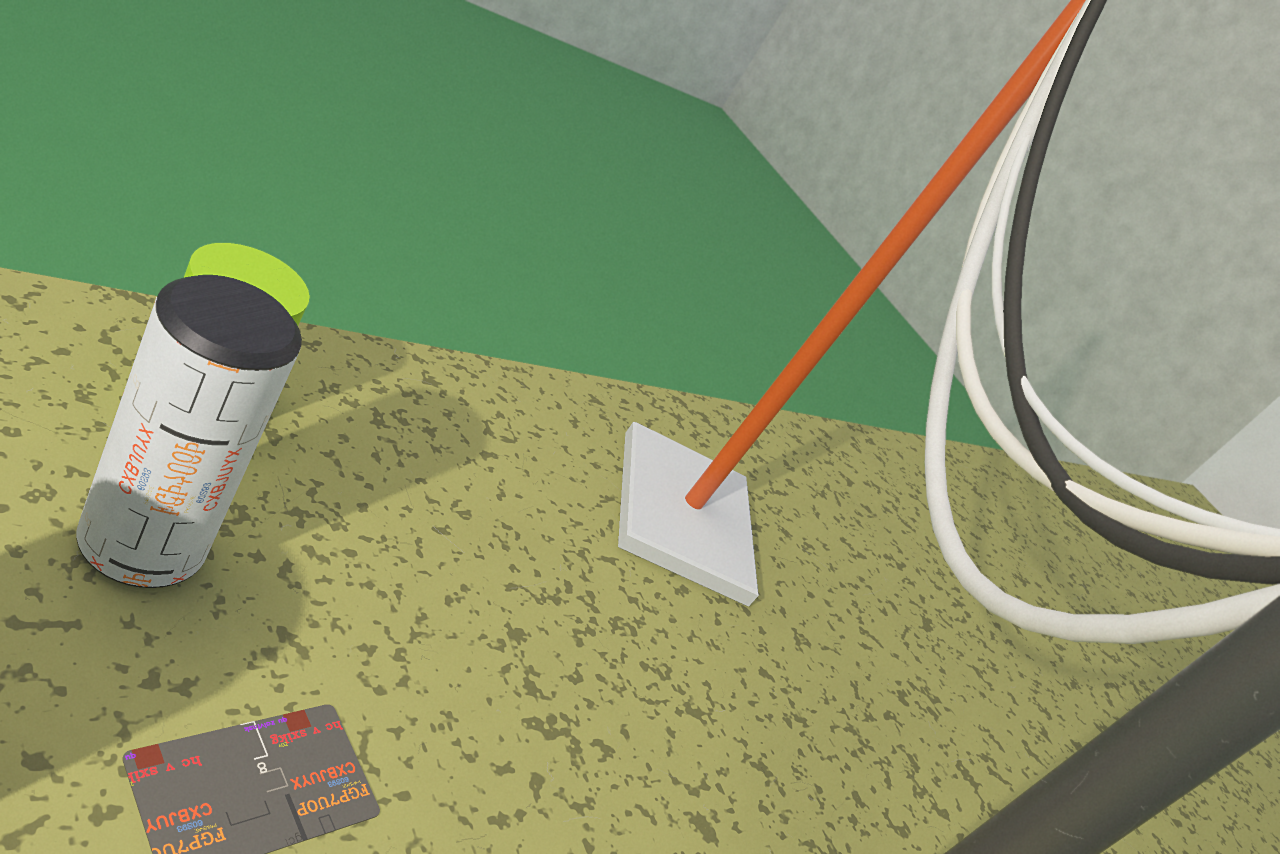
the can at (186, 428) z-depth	37.9 cm.
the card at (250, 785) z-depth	39.2 cm.
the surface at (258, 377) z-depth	37.4 cm.
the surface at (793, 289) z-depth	309.1 cm.
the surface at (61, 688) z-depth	38.2 cm.
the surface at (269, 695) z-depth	42.6 cm.
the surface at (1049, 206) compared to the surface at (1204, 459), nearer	The surface at (1204, 459).
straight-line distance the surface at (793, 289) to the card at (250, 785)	282.4 cm.
